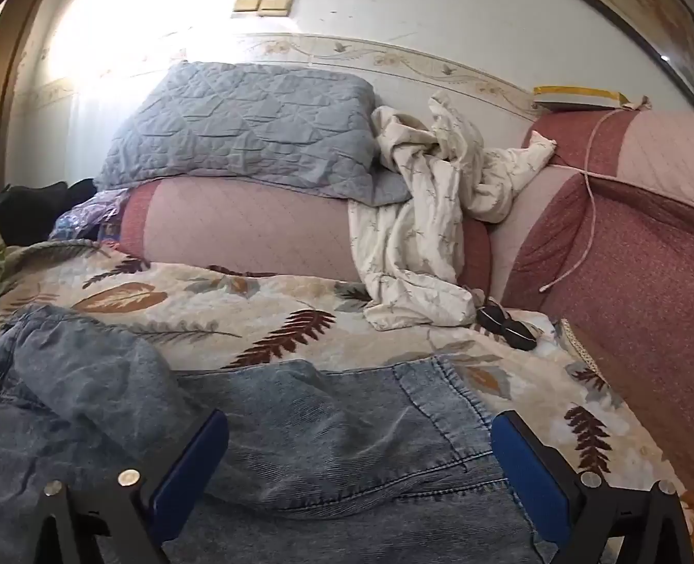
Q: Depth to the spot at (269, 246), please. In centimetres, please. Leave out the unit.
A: 56.1
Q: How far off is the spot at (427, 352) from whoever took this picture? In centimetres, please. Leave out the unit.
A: 39.0
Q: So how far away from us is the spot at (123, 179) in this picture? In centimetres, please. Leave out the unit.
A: 56.2
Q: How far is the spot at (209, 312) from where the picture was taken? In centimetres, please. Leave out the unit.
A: 37.4
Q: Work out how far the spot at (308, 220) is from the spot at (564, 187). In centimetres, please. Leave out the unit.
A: 55.5
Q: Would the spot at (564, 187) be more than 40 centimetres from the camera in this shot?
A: yes
